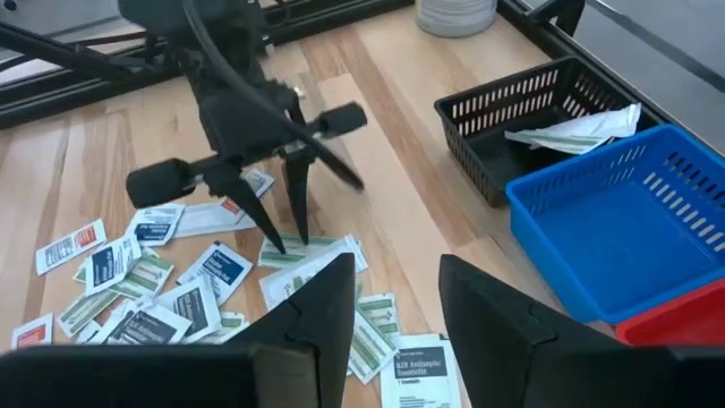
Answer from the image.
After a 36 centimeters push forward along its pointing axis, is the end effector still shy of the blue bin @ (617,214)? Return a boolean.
false
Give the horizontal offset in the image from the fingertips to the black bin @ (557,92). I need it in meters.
right: 0.187 meters
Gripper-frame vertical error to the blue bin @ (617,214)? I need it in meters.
down: 0.061 meters
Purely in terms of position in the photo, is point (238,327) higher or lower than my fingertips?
lower
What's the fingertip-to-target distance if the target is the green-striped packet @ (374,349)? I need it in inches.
7.3 inches
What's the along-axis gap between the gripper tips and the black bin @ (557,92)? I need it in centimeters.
29.2 centimeters
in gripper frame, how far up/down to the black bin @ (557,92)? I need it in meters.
up: 0.032 meters
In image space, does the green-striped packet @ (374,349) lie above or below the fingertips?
below
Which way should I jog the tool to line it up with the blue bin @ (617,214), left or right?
right
